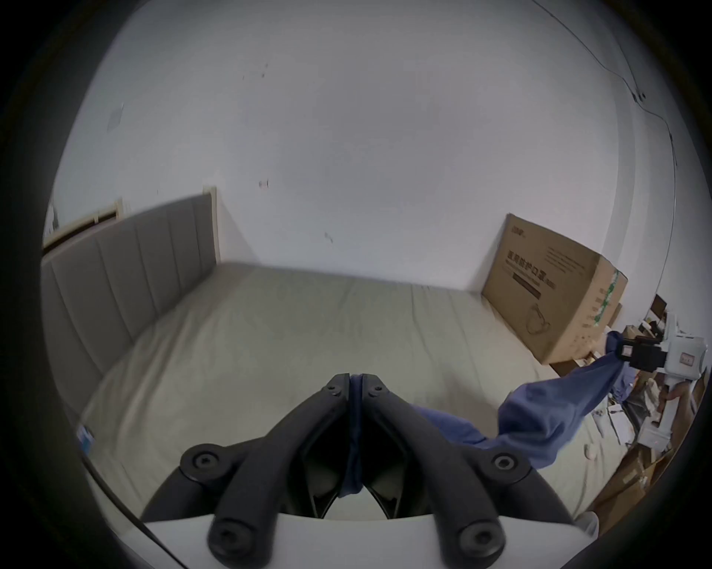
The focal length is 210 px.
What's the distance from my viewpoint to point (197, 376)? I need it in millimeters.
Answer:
395 mm
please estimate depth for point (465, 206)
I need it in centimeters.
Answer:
90.5 cm
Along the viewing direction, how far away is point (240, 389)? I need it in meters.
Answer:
0.405 m
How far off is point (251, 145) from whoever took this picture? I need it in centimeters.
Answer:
73.8 cm
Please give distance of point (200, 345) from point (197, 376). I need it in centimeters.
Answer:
11.3 cm
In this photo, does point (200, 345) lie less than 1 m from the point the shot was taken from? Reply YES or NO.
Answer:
YES
